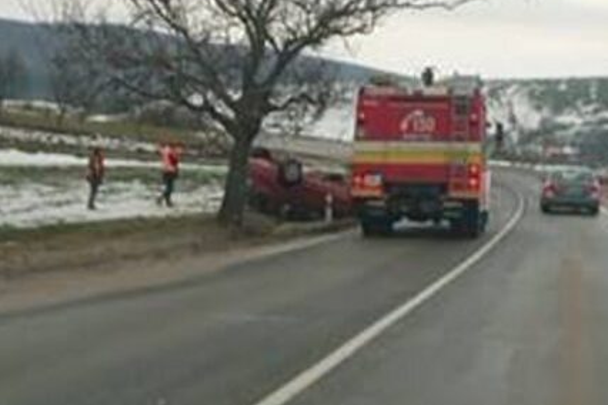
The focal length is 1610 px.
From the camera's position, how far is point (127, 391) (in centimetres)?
1058

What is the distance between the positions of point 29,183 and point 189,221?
9.21 m

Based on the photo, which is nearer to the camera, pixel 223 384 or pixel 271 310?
pixel 223 384

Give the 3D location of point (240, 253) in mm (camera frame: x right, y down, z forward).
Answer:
(-1030, 821, 26155)

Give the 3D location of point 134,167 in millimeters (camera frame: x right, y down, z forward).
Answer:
(-5855, -1210, 55703)

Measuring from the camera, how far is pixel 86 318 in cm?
1520

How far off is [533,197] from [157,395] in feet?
183

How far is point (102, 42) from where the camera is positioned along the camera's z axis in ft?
104

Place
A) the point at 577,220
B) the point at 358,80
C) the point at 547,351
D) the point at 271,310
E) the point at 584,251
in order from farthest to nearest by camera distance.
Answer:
the point at 577,220
the point at 358,80
the point at 584,251
the point at 271,310
the point at 547,351

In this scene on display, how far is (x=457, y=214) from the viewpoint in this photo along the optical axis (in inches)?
1237

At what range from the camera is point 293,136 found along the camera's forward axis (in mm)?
35097

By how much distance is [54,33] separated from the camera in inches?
1303

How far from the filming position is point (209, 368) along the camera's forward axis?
11.8 m

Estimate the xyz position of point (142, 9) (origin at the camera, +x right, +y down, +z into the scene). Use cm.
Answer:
(-321, -383, 3177)

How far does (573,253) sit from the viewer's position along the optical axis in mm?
28710

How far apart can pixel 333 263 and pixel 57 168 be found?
24.7 meters

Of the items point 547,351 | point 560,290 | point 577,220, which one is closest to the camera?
point 547,351

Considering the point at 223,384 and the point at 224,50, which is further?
the point at 224,50

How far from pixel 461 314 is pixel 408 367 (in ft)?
14.4

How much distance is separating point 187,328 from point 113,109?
20.1 meters

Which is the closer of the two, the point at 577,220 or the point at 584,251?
the point at 584,251

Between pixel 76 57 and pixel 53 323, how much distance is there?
17.9 metres

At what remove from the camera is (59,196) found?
3663cm
